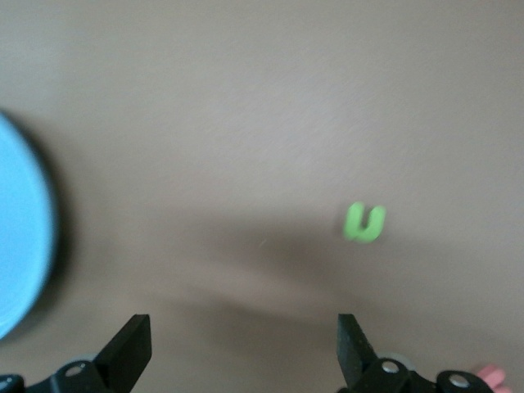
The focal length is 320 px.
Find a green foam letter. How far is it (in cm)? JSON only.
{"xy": [354, 231], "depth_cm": 21.6}
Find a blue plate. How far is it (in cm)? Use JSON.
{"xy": [28, 214], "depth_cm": 23.1}
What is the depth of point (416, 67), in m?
0.21
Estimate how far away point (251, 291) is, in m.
0.23
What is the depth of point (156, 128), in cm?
22.8
